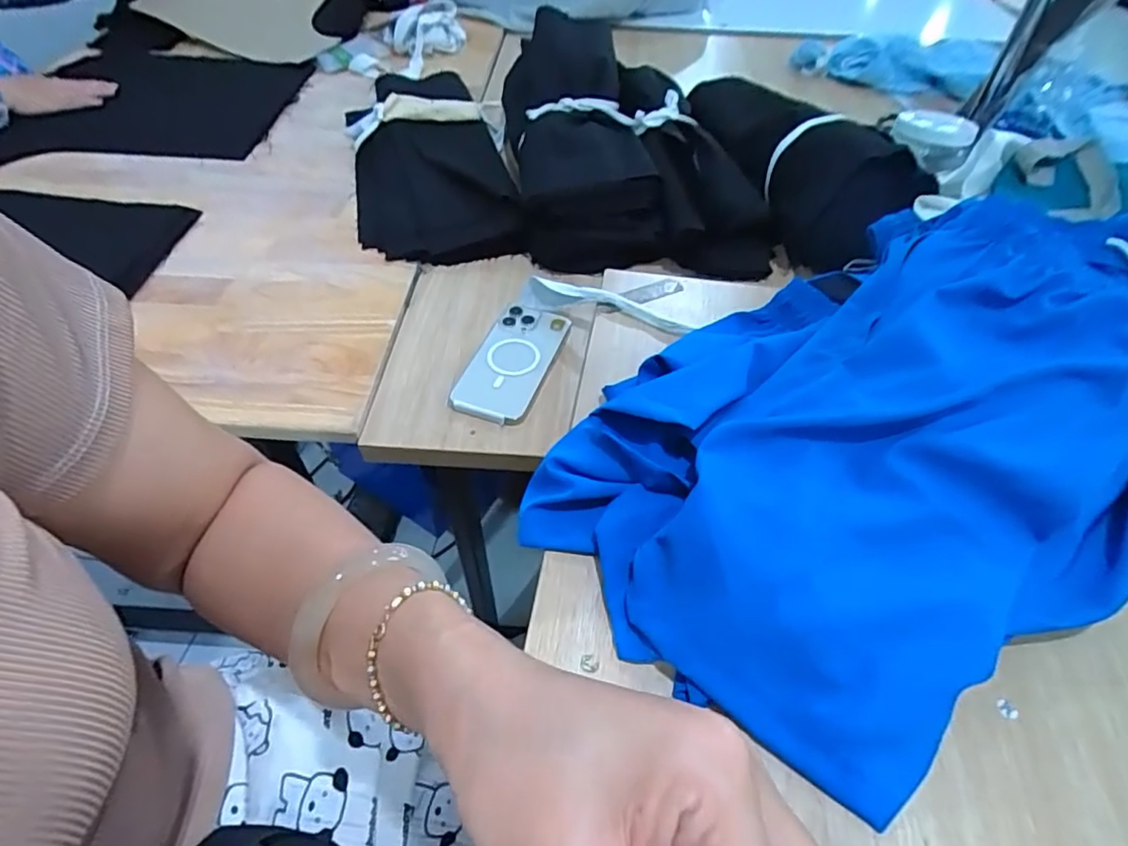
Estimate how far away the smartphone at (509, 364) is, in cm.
61.3
